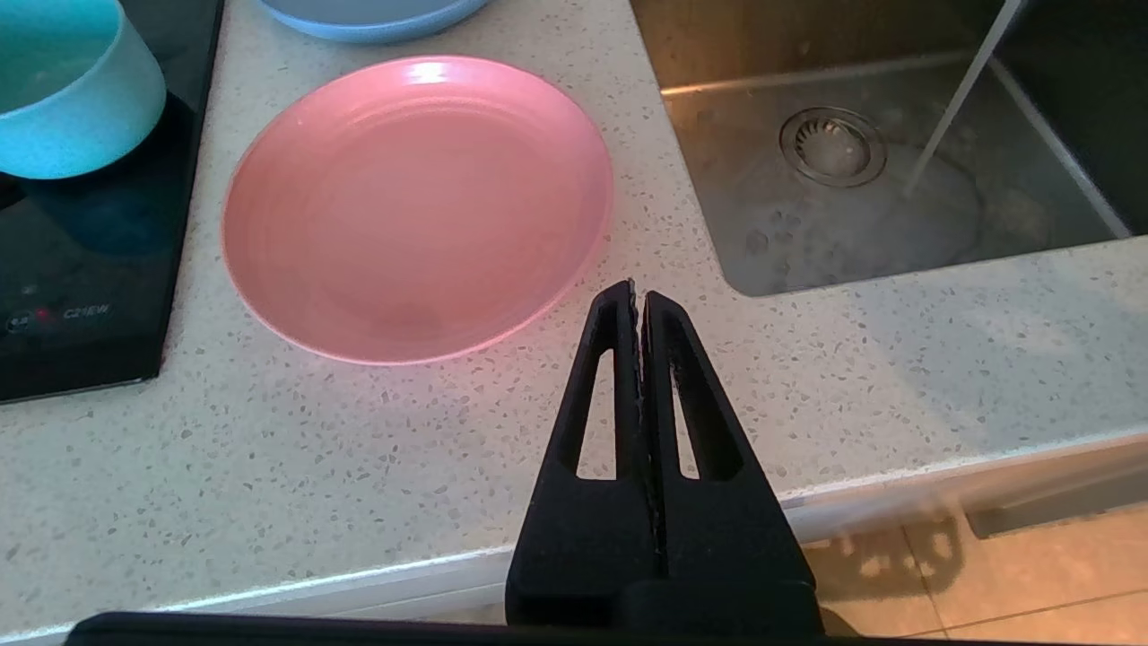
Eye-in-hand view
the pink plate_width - 0.208 m
